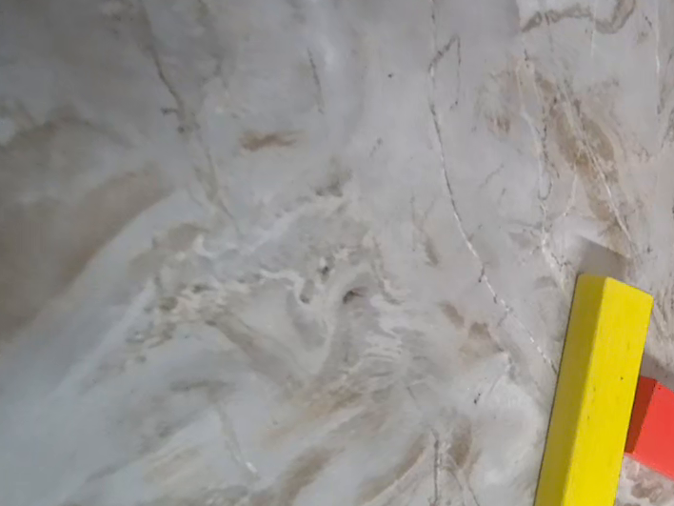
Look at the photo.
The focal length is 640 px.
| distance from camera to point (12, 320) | 149 millimetres |
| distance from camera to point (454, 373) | 194 millimetres |
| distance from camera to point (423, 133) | 188 millimetres |
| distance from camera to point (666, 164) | 240 millimetres |
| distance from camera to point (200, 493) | 163 millimetres |
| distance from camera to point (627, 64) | 226 millimetres |
